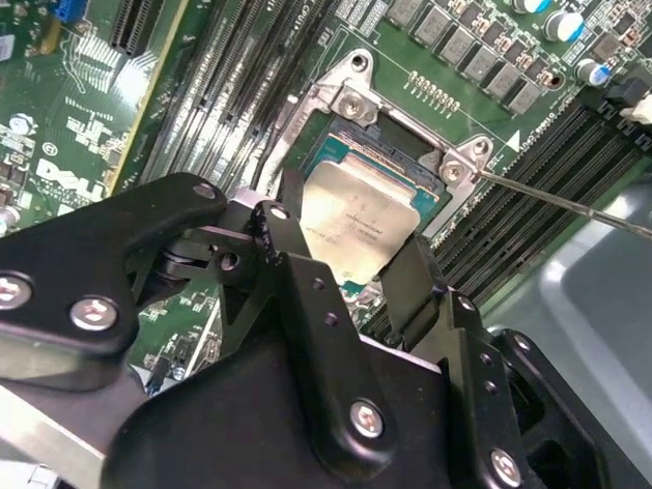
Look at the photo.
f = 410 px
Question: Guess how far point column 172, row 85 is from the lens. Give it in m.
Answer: It's about 0.132 m away.

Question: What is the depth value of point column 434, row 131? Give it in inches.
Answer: It's about 6.0 in away.

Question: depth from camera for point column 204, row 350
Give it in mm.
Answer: It's 213 mm away.

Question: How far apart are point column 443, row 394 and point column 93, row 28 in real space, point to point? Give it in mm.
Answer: The distance is about 151 mm.

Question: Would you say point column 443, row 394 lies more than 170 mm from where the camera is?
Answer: No.

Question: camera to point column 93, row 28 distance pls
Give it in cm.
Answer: Somewhere near 13.3 cm.

